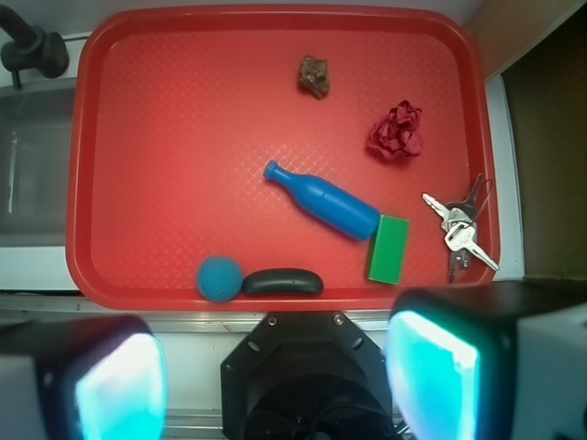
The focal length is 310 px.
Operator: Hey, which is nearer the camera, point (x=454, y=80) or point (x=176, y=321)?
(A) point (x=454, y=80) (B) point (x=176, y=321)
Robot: B
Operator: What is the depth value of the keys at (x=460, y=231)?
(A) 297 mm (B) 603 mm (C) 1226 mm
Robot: A
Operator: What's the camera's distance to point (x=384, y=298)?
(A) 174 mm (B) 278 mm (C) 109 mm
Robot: B
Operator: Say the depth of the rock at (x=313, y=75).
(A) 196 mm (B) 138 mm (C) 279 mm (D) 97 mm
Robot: C
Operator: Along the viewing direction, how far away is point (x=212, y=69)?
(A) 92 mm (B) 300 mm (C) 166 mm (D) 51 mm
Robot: B
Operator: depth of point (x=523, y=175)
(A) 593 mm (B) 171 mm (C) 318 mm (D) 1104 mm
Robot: C
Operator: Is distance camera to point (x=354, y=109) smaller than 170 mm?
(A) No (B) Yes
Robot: A
